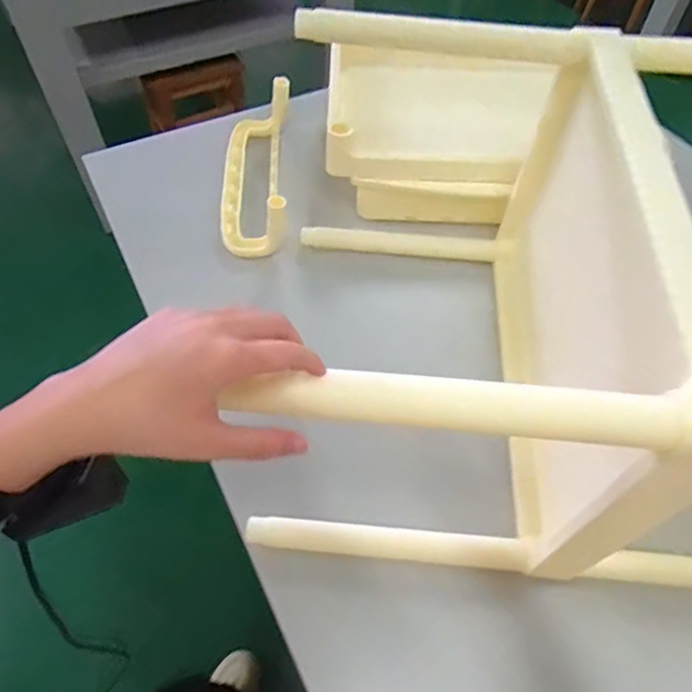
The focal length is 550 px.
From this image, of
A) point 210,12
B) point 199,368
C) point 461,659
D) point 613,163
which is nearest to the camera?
point 199,368

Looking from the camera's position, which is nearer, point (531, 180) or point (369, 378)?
point (369, 378)

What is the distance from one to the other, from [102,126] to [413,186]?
1.441m

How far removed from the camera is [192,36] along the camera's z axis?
5.551 feet

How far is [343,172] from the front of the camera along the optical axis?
31.51 inches

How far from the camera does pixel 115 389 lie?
0.257 metres

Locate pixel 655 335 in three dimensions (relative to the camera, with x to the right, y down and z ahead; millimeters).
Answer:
(208, -7, 368)

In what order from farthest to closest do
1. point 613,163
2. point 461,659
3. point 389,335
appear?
point 389,335
point 461,659
point 613,163

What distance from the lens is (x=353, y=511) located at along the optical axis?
2.082 feet

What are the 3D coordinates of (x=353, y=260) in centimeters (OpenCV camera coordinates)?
(1.1, -13.2, 84.5)

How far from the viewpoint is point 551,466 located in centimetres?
61.3

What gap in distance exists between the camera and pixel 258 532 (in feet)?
1.879

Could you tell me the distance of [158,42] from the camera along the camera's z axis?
165.2 centimetres

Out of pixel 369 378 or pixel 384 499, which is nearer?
pixel 369 378

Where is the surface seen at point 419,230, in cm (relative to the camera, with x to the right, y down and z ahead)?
(11.7, -18.4, 87.3)

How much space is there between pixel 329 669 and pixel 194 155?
0.861 m

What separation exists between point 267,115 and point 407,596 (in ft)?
2.719

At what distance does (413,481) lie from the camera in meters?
0.639

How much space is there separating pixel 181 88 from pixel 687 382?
1.918m

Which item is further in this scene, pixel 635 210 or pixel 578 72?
pixel 578 72

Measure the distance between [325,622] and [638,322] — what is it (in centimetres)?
41.8

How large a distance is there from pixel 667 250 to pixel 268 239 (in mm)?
571

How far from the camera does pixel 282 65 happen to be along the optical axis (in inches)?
74.45
